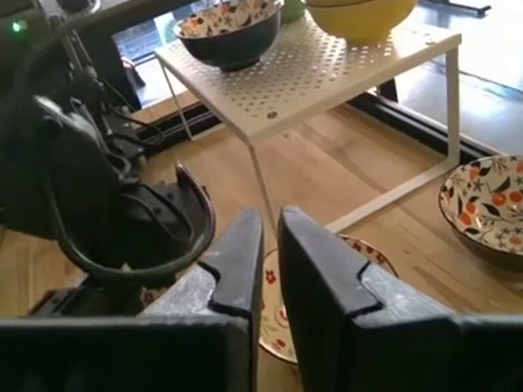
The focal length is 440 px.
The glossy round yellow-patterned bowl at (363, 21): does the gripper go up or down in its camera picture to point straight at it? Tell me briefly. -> Up, in its own frame.
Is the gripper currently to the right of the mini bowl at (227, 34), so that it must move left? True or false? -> true
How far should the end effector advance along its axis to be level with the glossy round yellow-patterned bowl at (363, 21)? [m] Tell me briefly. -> Around 0.329 meters to go.
